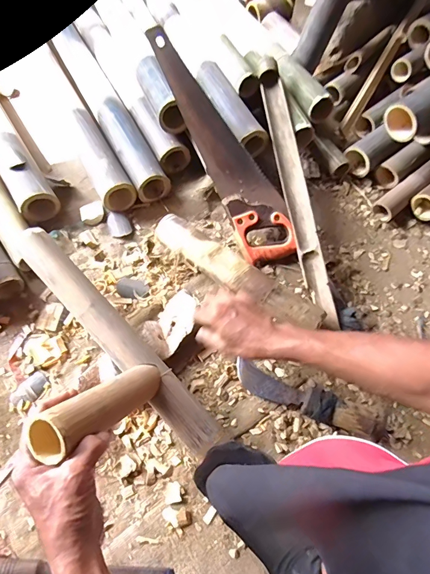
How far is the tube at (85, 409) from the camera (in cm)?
45.1
